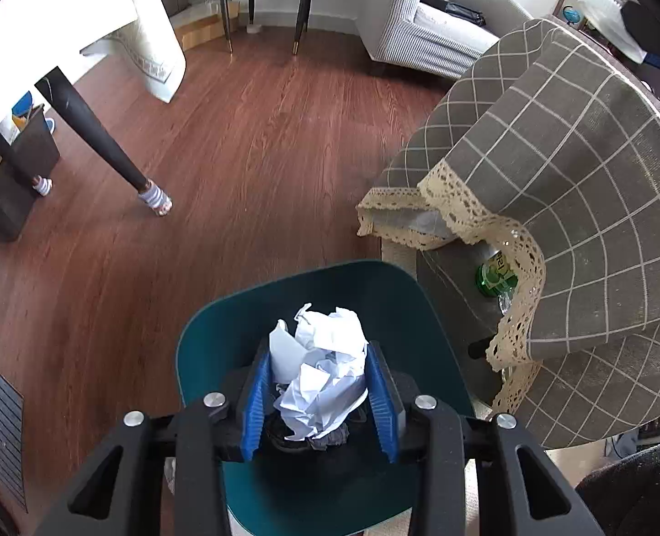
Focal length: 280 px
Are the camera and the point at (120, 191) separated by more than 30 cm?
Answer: yes
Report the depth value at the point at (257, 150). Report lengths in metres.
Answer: approx. 0.663 m
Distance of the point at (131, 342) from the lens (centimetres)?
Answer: approx. 42.8 cm
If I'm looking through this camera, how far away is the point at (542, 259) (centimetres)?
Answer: approx. 19.6 cm
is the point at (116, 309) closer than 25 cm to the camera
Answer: no
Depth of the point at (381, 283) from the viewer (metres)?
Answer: approx. 0.271 m
